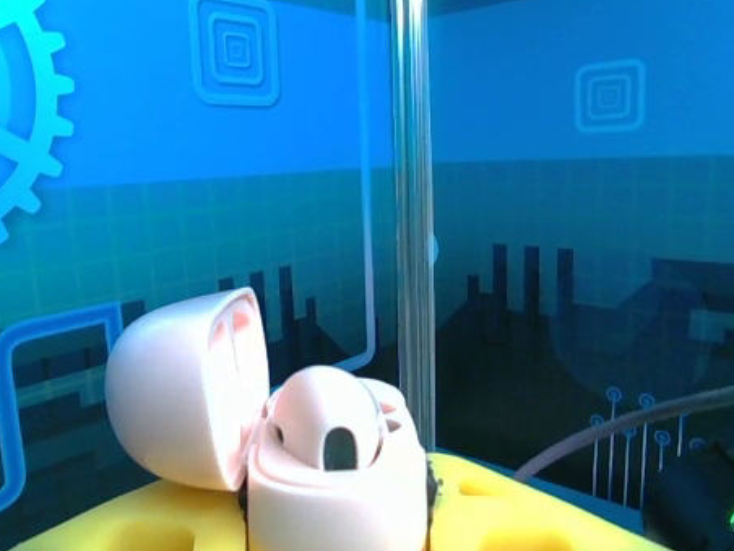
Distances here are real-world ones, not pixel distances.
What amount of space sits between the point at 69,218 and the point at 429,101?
1.654 ft

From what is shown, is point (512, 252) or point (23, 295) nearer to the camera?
point (23, 295)

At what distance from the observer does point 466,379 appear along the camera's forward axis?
2.932 feet

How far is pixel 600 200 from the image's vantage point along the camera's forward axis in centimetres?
73.7

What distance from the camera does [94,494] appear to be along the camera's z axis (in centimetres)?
57.3

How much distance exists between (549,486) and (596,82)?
19.60 inches

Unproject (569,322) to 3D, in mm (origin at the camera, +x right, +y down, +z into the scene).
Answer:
(245, 57, 784)

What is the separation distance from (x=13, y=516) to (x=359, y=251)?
0.49 metres

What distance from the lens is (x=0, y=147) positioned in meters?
0.49

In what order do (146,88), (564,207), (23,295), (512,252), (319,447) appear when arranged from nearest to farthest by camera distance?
1. (319,447)
2. (23,295)
3. (146,88)
4. (564,207)
5. (512,252)

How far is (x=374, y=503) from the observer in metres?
0.07

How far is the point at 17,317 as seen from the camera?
0.51 m

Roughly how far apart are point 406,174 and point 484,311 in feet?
0.69

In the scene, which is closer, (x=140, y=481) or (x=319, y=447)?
(x=319, y=447)

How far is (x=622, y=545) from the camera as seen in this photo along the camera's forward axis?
2.77 inches

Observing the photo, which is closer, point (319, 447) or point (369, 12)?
point (319, 447)

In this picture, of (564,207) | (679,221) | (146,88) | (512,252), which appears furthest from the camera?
(512,252)

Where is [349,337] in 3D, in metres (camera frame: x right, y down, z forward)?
(-0.023, 0.081, 0.834)

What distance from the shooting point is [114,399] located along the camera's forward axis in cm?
7.6

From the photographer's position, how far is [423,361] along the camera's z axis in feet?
2.99

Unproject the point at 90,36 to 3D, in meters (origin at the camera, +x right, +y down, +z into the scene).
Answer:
(-0.243, -0.209, 0.534)

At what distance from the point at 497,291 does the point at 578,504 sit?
0.28 m

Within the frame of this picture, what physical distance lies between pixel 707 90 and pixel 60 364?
0.68 m
